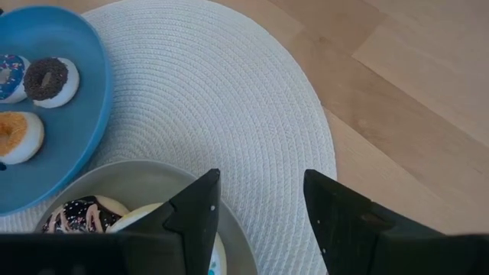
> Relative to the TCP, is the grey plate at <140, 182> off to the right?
no
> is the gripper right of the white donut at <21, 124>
yes
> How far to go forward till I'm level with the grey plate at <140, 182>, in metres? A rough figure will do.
0.08 metres
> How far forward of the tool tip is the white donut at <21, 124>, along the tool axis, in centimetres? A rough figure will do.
11 centimetres
